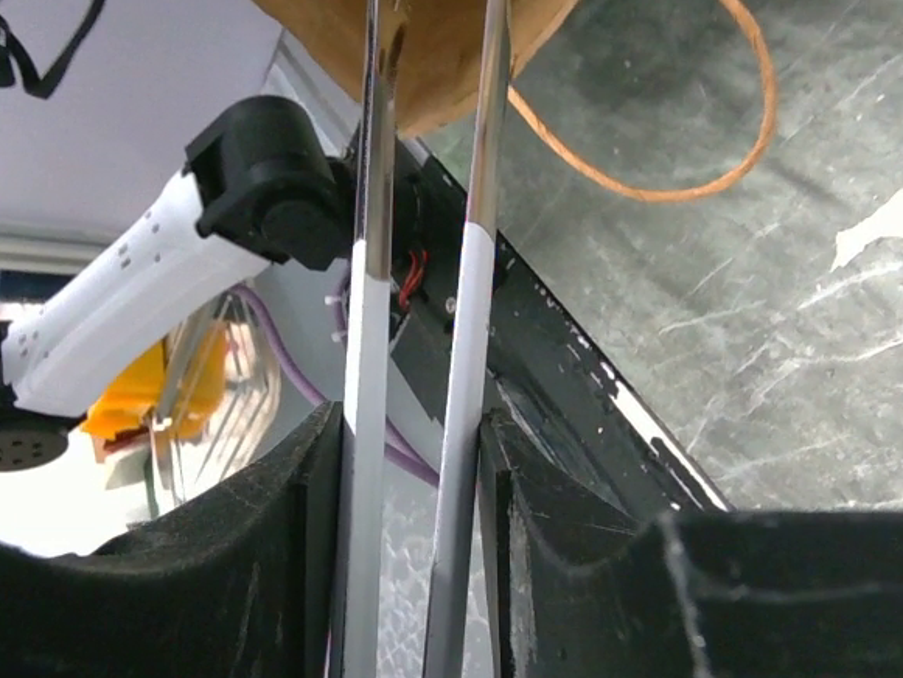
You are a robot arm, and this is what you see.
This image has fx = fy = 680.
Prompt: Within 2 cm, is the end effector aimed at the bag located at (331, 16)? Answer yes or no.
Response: no

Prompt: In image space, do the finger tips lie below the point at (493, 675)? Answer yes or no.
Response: No.

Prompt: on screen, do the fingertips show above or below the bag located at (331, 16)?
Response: The fingertips appear below the bag located at (331, 16) in the 2D image.

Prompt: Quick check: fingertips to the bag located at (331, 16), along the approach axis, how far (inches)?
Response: I'd say 7.6 in.

